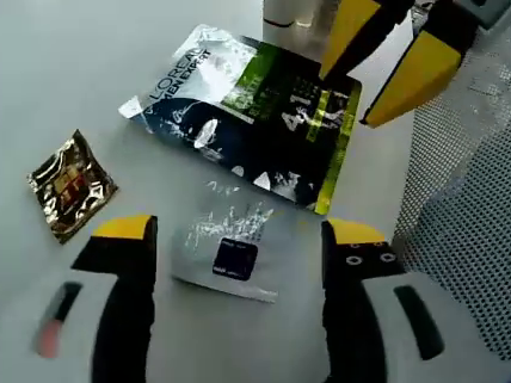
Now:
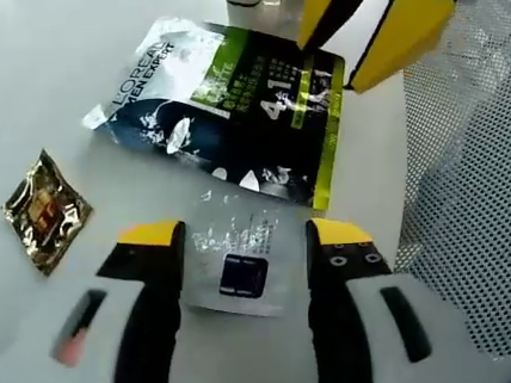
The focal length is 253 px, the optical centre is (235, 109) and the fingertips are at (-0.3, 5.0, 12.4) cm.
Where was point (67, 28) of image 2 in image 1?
[109, 21]
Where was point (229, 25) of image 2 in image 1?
[263, 41]
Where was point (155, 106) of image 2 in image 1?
[187, 105]
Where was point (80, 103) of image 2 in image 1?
[116, 93]
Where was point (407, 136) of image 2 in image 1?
[411, 160]
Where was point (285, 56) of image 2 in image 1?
[309, 76]
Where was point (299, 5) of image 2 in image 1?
[327, 30]
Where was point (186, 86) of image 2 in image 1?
[219, 91]
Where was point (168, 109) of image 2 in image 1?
[198, 108]
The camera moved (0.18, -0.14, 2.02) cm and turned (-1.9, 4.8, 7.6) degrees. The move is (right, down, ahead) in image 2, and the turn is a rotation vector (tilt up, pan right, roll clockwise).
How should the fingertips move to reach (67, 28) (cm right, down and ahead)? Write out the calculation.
In image 1: (109, 21)
Lens distortion: too large to triangulate
Depth ≈ 22.3 cm
Right of the camera ≈ -18.6 cm
Down from the camera ≈ -9.1 cm
Offset = (right, down, depth) - fingertips = (-18.6, -9.1, 22.3) - (-0.3, 5.0, 12.4) = (-18.3, -14.1, 9.9) cm
Between the fingers? no
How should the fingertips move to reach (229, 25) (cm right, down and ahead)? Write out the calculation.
In image 1: (263, 41)
Lens distortion: small
With the camera's turn undone = (263, 41) rotated by (1.9, -4.8, -7.6) degrees = (232, 31)
Parallax in y = 31 - 25 = 6 px, too small to triangulate
Depth ≈ 19.7 cm
Right of the camera ≈ -0.5 cm
Down from the camera ≈ -6.8 cm
Offset = (right, down, depth) - fingertips = (-0.5, -6.8, 19.7) - (-0.3, 5.0, 12.4) = (-0.2, -11.8, 7.3) cm
Between the fingers? no
